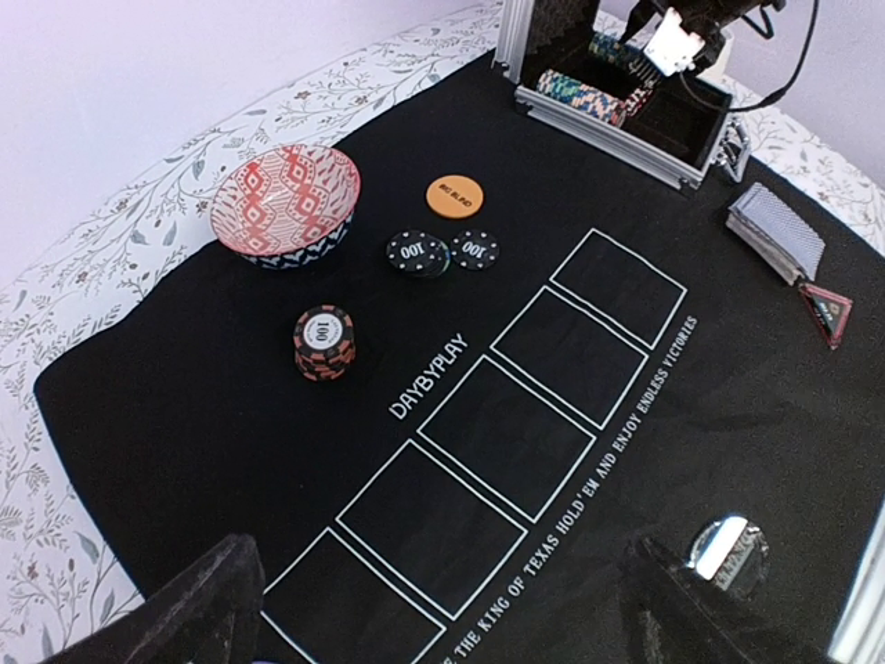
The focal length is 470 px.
Q: Give the fingertip-relative position of the playing cards, gripper frame.
A) right 12.1 in / up 0.7 in / forward 11.5 in
B) left 12.1 in / up 0.7 in / forward 11.5 in
A: A
Q: Sideways distance, fingertips to the orange button? Give it in inches.
A: right 0.5 in
Q: In gripper-forward terms, how far away is the small triangle from the tips?
A) 9.7 in
B) 16.2 in
C) 5.8 in
D) 27.0 in
A: A
Q: In end-effector terms, how much left/right and up/down until the tool tip points at the patterned bowl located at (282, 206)?
A) left 5.3 in / up 0.6 in
B) right 5.3 in / up 0.6 in
A: A
Q: For alignment with the small triangle, is a rightward move of the end effector required?
A) Yes
B) No
A: A
